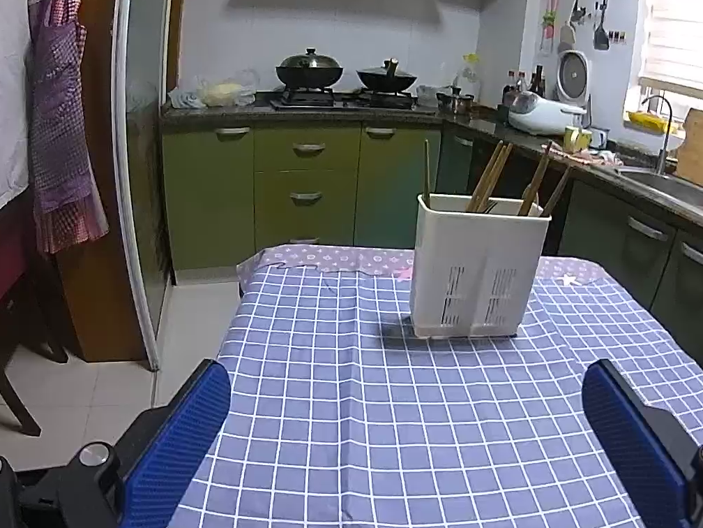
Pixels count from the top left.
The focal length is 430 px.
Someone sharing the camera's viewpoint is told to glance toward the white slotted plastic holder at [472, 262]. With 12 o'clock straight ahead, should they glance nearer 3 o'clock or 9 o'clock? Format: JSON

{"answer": "3 o'clock"}

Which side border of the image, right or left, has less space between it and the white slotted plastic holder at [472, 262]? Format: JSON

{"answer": "right"}

